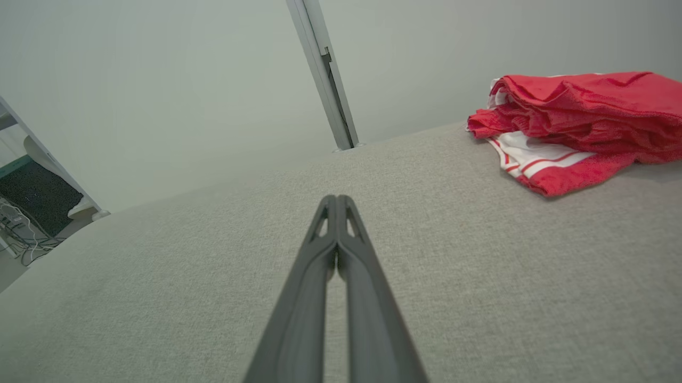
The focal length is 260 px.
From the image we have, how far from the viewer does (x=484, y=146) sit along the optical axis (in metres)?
0.320

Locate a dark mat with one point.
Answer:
(37, 197)

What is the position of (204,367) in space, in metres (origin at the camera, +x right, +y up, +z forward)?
(-0.100, -0.133, 0.190)

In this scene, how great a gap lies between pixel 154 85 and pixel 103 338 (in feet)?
2.284

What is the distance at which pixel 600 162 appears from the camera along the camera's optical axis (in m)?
0.221

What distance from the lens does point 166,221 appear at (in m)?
0.418

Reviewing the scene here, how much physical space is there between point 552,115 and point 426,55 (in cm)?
46.7

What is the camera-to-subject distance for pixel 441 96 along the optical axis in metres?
0.659

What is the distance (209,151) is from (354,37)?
0.543 meters

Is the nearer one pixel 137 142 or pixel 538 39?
pixel 538 39

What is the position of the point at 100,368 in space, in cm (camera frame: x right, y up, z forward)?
(-20.8, -15.8, 21.6)

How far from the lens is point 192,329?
21.9 centimetres

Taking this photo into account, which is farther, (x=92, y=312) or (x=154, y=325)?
(x=92, y=312)

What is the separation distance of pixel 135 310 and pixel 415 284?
0.276 m

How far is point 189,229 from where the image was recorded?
0.363 m

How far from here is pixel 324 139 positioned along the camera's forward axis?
757mm

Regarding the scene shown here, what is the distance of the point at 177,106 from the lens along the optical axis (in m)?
0.739

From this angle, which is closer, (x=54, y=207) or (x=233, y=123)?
(x=233, y=123)
